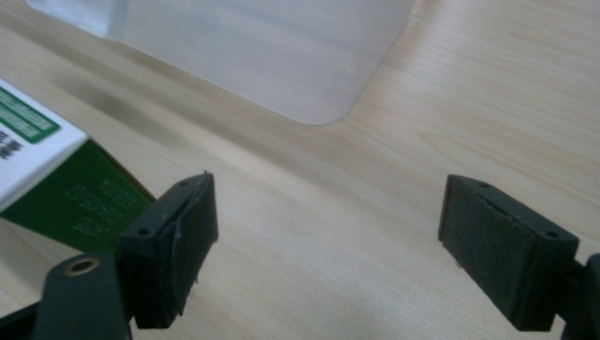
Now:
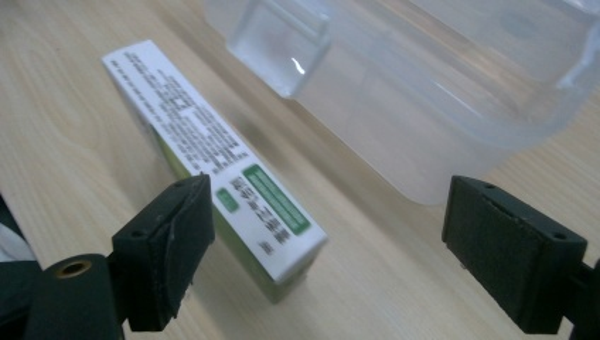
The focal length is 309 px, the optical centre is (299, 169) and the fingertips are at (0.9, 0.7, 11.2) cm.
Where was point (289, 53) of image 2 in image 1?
out of view
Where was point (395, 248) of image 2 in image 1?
[295, 178]
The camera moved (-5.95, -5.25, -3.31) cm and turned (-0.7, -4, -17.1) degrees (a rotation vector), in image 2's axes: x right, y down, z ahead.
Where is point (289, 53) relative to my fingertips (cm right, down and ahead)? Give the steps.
Match in image 1: out of view, so can't triangulate
Depth by eye ≈ 20.4 cm
Right of the camera = (x − centre x) × depth ÷ focal length = (289 − 299) × 20.4 ÷ 309 = -0.7 cm
Down from the camera = (y − centre y) × depth ÷ focal length = (53 − 169) × 20.4 ÷ 309 = -7.7 cm
Offset = (right, down, depth) − fingertips = (-0.7, -7.7, 20.4) − (0.9, 0.7, 11.2) = (-1.6, -8.4, 9.2) cm
Between the fingers? no
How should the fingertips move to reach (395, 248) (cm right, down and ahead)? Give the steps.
Match in image 1: (295, 178)
Lens distortion: small
Without the rotation = (295, 178) rotated by (0.7, 4, 17.1) degrees = (314, 176)
Parallax in x = 314 − 395 = -81 px
Pixels from centre = 314 − 299 = 15 px
Depth = (focal length × move right − pixels from centre × move ahead) ÷ parallax = (309 × (-5.95) − 15 × (-3.31)) ÷ (-81) = (-1838.55 − (-49.65)) ÷ (-81) = -1788.9 ÷ (-81) = 22.1 cm
Right of the camera = (x − centre x) × depth ÷ focal length = (395 − 299) × 22.1 ÷ 309 = 6.9 cm
Down from the camera = (y − centre y) × depth ÷ focal length = (248 − 169) × 22.1 ÷ 309 = 5.7 cm
Offset = (right, down, depth) − fingertips = (6.9, 5.7, 22.1) − (0.9, 0.7, 11.2) = (6.0, 5.0, 10.9) cm
Between the fingers? no
